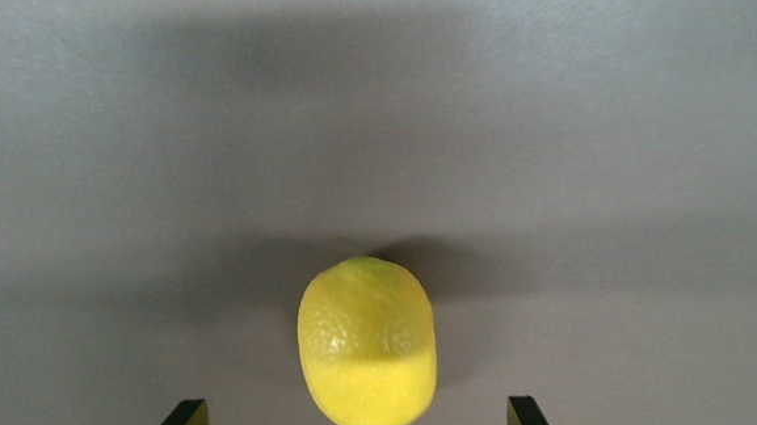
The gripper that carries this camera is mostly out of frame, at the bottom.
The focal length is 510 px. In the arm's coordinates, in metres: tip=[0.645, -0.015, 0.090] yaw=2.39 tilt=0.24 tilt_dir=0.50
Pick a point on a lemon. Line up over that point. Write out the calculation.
Lemon: at (366, 344)
Where the gripper would land: (373, 326)
Gap right in the image ≈ -0.002 m
Gap up in the image ≈ -0.006 m
Image right, in the arm's axes = (cos(yaw), sin(yaw)) = (cos(2.39), sin(2.39)) = (-0.731, 0.683)
Image up, in the arm's axes = (-sin(yaw), cos(yaw)) = (-0.683, -0.731)
Move = gap right × image right + gap up × image up = -0.002 × (-0.731, 0.683) + (-0.006) × (-0.683, -0.731) = (0.006, 0.003) m
Target = tip + move = (0.645, -0.015) + (0.006, 0.003) = (0.651, -0.012) m
Distance to move = √(0.006² + 0.003²) = 0.007 m
Lined up already (within 0.02 m)? 0.007 < 0.02, so yes
